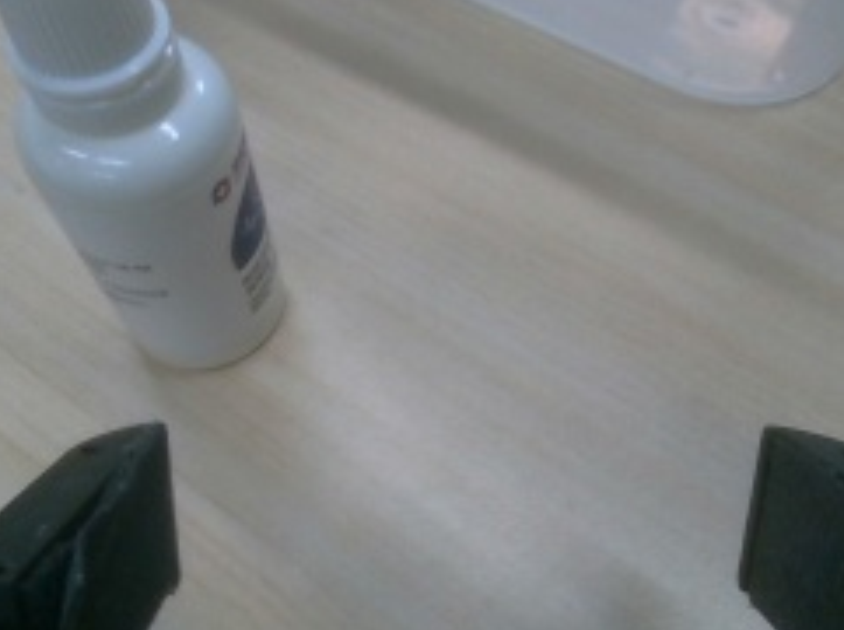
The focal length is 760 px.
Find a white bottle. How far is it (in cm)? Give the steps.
Pixel: (134, 148)
Opposite edges: (45, 195), (245, 145)
Size in the image = √((245 - 45)² + (195 - 145)²) = 206 px
Physical size ≈ 2.7 cm
Distance from the camera = focal length · physical size / size in the image = 760 · 2.7 / 206 = 10.0 cm
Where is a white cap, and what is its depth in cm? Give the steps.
Pixel: (92, 36)
Opposite edges: (12, 47), (166, 47)
Size in the image = 166 - 12 = 154 px
Physical size ≈ 1.7 cm
Distance from the camera = focal length · physical size / size in the image = 760 · 1.7 / 154 = 8.4 cm
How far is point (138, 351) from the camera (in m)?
0.143
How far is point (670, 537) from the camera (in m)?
0.125
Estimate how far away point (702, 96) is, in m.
0.166
